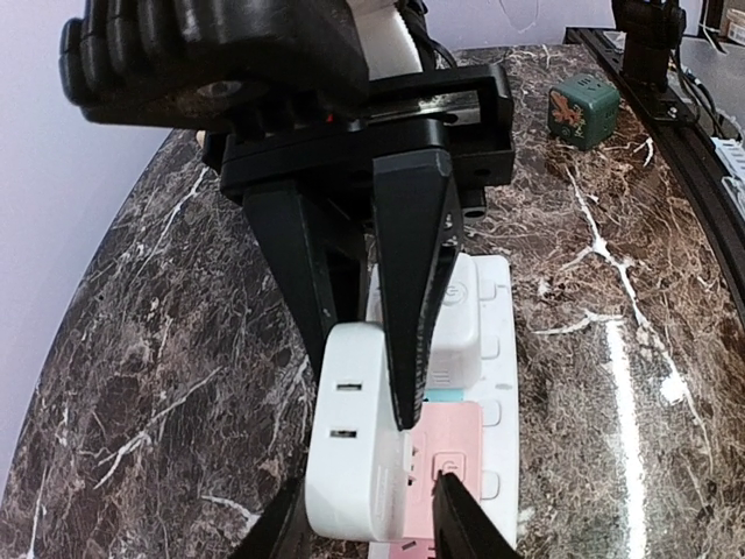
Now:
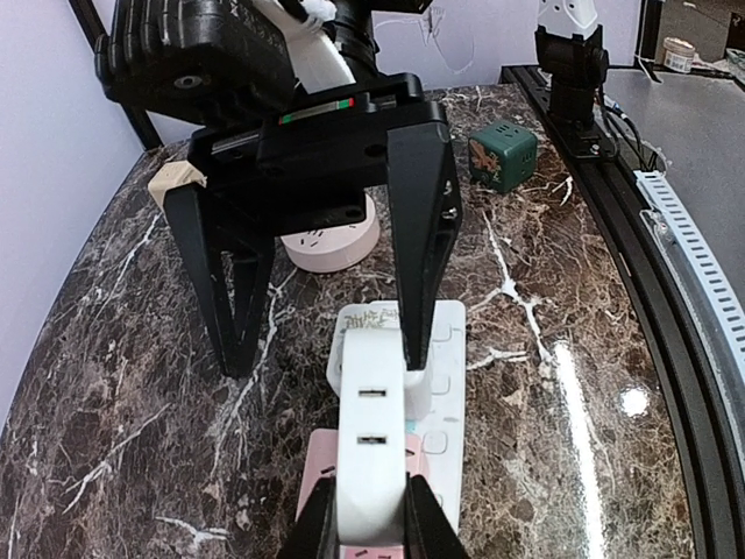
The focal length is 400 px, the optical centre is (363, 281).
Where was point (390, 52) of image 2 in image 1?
[450, 9]
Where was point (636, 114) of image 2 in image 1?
[707, 82]
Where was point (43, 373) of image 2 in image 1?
[77, 335]
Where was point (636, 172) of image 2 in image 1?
[713, 139]
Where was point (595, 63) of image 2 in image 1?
[674, 22]
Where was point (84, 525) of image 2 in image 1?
[118, 503]
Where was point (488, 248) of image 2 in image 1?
[575, 205]
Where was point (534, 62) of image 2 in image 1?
[603, 23]
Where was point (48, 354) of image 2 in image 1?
[83, 315]
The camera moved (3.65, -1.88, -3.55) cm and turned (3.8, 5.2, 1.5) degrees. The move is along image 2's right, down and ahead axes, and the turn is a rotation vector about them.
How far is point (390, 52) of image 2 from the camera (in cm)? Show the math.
Match in image 1: (450, 9)
Lens distortion: too large to triangulate
Estimated depth ≈ 62.1 cm
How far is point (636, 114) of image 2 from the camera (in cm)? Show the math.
Match in image 1: (707, 82)
Lens distortion: too large to triangulate
Estimated depth ≈ 47.1 cm
